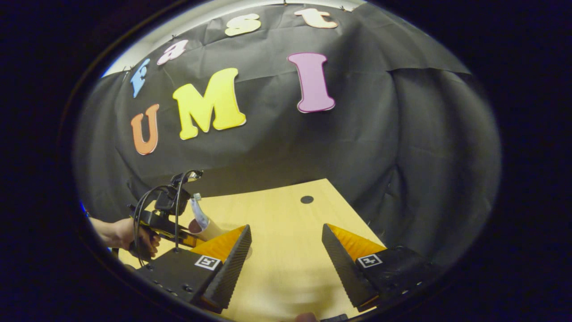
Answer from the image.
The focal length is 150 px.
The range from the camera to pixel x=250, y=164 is 62.4 cm.
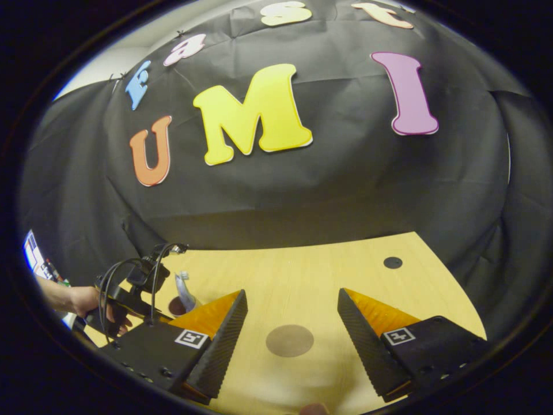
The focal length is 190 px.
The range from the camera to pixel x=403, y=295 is 28.6 cm.
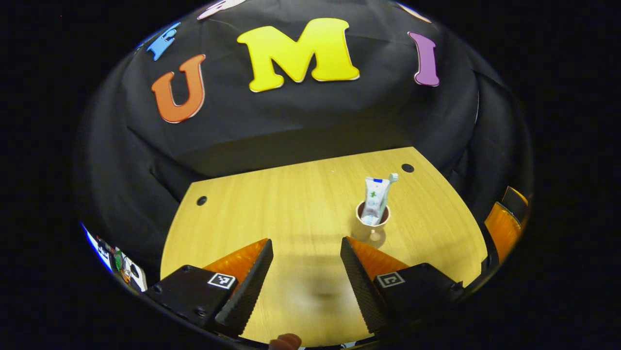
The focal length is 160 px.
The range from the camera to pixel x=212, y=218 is 36.4 cm.
